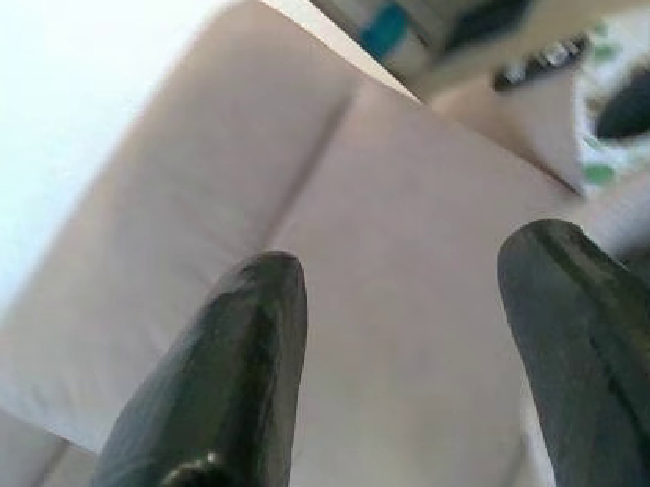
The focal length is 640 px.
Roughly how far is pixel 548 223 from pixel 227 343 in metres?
0.05

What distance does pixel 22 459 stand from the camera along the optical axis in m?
0.91

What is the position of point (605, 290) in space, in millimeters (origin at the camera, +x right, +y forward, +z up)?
(33, 74, -6)

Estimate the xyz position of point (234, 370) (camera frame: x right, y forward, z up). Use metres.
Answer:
(-0.009, 0.067, -0.013)

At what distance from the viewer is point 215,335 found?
72 mm

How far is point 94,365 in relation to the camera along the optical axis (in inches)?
26.63

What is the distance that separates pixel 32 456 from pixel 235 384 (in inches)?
38.32

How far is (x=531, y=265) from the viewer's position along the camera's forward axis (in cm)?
9.2

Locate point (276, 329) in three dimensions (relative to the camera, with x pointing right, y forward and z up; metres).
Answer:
(-0.006, 0.075, -0.010)

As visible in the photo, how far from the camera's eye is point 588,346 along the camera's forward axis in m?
0.07

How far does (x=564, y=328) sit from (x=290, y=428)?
0.04 m

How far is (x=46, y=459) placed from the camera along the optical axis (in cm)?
91.4

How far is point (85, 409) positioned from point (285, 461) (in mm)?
655

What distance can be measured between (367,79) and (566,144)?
27.6cm

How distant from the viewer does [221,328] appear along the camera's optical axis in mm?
74

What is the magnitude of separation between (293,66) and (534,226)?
2.487ft

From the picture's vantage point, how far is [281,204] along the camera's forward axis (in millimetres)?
777

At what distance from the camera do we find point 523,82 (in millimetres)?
849
